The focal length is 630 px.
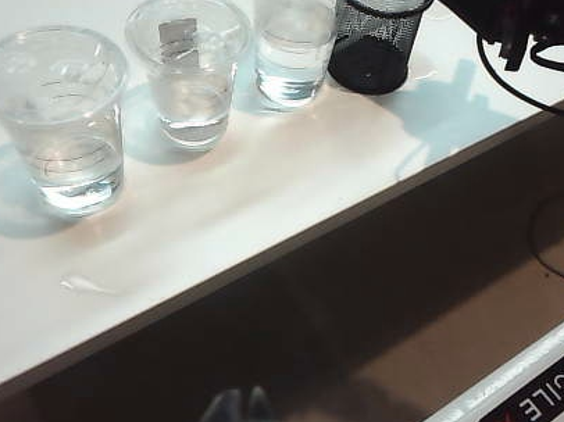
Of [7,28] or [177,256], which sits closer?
[177,256]

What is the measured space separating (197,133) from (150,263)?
11.9 cm

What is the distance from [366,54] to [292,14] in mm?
121

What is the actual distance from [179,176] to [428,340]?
33.53 inches

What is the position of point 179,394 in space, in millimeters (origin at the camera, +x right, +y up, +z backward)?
(-181, -326, -1159)

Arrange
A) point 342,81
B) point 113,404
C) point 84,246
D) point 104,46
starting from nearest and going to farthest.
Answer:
point 104,46
point 84,246
point 342,81
point 113,404

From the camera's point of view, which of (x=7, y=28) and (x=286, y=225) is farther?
(x=7, y=28)

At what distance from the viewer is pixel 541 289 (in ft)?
4.355

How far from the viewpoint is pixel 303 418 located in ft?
3.770

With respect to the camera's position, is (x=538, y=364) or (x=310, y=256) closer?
(x=538, y=364)

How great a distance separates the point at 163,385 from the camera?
1166mm

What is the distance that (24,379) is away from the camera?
43.6cm

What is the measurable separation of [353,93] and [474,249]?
865 millimetres

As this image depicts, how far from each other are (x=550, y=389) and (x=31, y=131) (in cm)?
39.7

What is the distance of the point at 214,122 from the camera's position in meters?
0.533

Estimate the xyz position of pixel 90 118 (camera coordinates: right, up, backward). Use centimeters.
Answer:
(-12.5, 6.1, -41.5)

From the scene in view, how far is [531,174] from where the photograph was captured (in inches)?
59.14

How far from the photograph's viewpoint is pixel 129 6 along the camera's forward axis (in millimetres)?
648

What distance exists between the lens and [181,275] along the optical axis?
0.480 m

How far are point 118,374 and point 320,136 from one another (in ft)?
2.541

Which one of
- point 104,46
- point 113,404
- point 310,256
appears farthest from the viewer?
point 310,256

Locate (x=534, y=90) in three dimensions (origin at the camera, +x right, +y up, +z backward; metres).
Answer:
(0.257, 0.122, -0.628)

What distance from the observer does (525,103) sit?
0.618 metres
